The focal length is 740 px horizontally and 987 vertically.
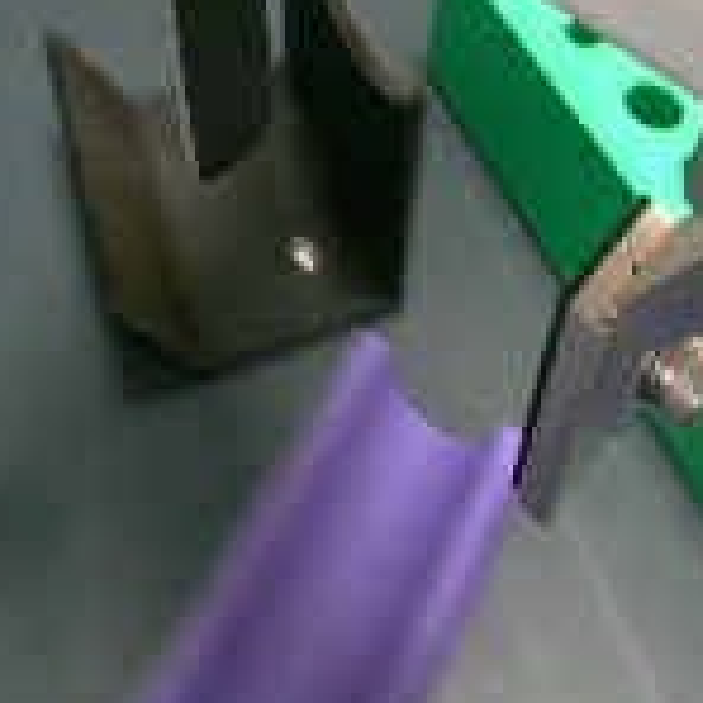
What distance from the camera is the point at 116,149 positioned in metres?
0.286

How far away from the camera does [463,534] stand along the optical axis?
0.201 metres

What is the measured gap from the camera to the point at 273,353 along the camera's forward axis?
10.61 inches

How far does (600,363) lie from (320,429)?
0.354ft

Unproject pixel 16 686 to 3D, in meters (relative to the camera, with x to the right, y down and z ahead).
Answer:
(-0.097, 0.073, 0.207)

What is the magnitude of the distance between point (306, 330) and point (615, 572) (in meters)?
0.122

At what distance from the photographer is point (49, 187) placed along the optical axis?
0.306m

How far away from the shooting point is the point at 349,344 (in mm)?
275

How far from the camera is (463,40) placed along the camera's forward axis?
0.323m

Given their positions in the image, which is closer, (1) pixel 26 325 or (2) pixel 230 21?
(2) pixel 230 21

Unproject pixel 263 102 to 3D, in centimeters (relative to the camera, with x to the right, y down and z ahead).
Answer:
(-2.0, -4.1, 16.9)

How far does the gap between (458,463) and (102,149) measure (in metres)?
0.157

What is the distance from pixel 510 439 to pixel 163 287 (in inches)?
5.01

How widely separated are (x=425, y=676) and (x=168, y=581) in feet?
0.286

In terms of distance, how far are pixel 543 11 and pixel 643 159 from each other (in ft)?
0.224

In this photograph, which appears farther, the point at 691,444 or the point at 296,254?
the point at 296,254

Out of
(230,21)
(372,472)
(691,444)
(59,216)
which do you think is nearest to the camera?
(230,21)

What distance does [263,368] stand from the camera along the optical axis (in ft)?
0.877

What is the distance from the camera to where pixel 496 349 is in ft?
0.913

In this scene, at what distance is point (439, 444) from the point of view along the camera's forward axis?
236mm

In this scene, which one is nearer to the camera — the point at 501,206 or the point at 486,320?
the point at 486,320

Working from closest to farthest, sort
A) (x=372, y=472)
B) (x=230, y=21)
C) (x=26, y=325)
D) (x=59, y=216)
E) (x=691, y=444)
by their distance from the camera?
(x=230, y=21), (x=372, y=472), (x=691, y=444), (x=26, y=325), (x=59, y=216)

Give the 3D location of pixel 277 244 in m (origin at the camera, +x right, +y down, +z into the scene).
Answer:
(-0.028, -0.030, 0.288)
